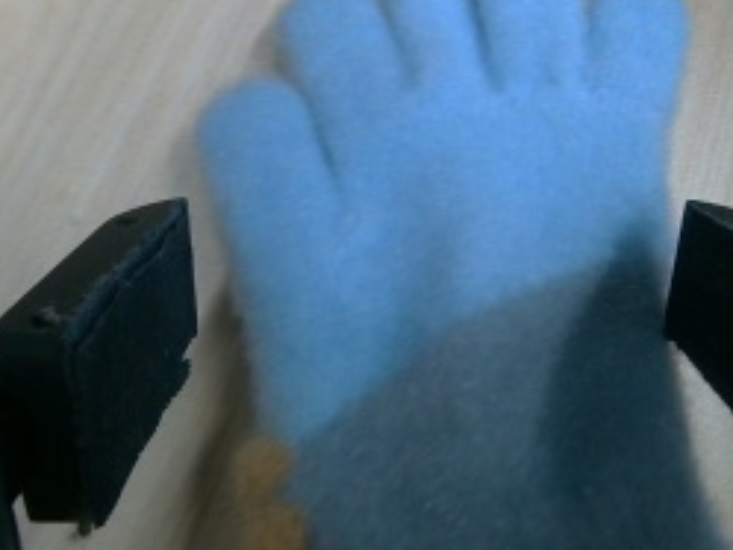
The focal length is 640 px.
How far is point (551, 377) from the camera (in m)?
0.092
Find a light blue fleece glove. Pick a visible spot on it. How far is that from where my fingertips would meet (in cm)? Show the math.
Where the fingertips would meet: pixel (431, 239), depth ≈ 11.4 cm
Light blue fleece glove: pixel (460, 210), depth ≈ 10.1 cm
Forward = object depth - fingertip depth = 10.1 - 11.4 = -1.3 cm
Right of the fingertips ≈ 0.4 cm
Down from the fingertips ≈ -0.5 cm
Distance = √(forward² + right² + down²) = √((-1.3)² + 0.4² + (-0.5)²) = 1.4 cm
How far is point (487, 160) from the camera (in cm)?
10.5
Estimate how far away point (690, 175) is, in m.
0.135
